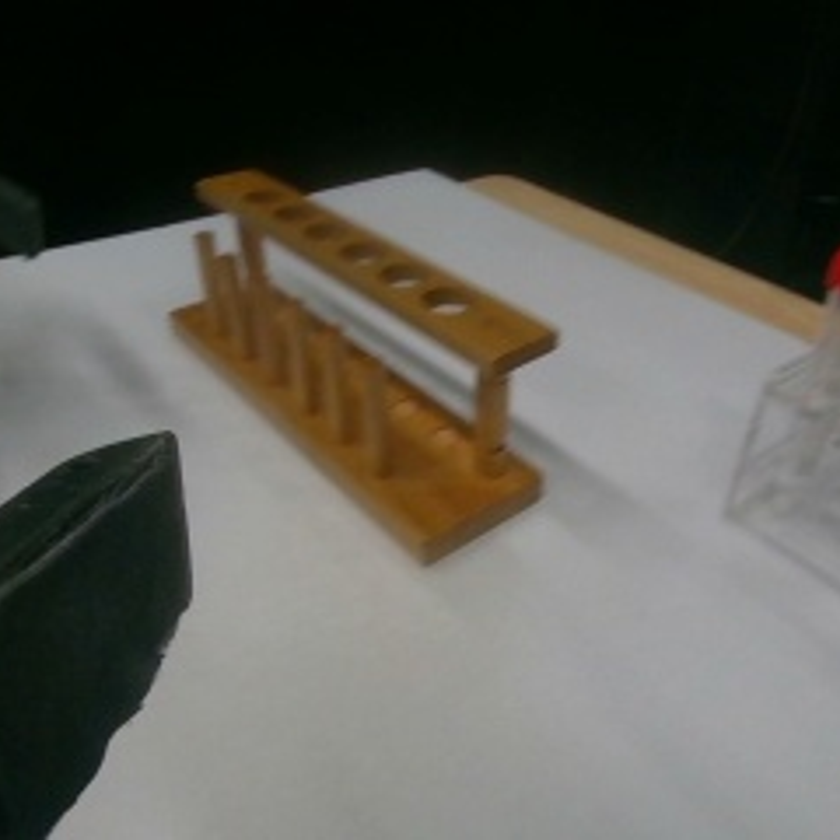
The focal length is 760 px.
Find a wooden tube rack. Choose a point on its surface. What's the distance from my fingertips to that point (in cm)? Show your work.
Where the fingertips would meet: pixel (538, 463), depth ≈ 11.2 cm
Wooden tube rack: pixel (421, 463), depth ≈ 33.7 cm
Forward = object depth - fingertip depth = 33.7 - 11.2 = 22.5 cm
Right of the fingertips ≈ -3.4 cm
Down from the fingertips ≈ 1.3 cm
Straight-line distance = √(forward² + right² + down²) = √(22.5² + (-3.4)² + 1.3²) = 22.8 cm
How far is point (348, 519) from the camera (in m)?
0.327
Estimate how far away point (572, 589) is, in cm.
29.9
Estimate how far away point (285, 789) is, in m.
0.229
